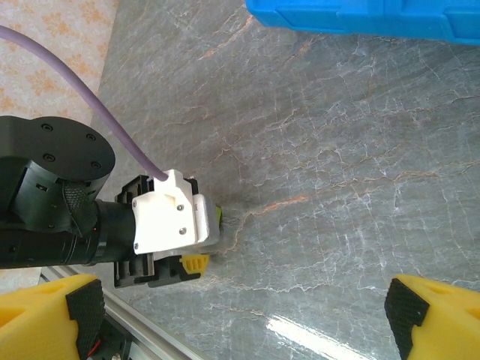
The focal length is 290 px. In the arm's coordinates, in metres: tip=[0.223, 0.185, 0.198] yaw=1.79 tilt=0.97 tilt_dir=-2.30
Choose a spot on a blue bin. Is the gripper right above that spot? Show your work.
Blue bin: pixel (451, 20)
Where the gripper would land: (396, 270)
Offset right in the picture ≈ 0.068 m
Offset up in the picture ≈ 0.162 m
Picture right, in the arm's axes = (cos(yaw), sin(yaw)) = (cos(1.79), sin(1.79)) = (-0.217, 0.976)
Picture up, in the arm's axes = (-sin(yaw), cos(yaw)) = (-0.976, -0.217)
Move = offset right × picture right + offset up × picture up = 0.068 × (-0.217, 0.976) + 0.162 × (-0.976, -0.217) = (-0.173, 0.031) m
New position = tip + move = (0.223, 0.185) + (-0.173, 0.031) = (0.050, 0.216) m
Length of the move = √((-0.173)² + 0.031²) = 0.176 m
Lined up (within 0.02 m)? 0.176 ≥ 0.02, so no
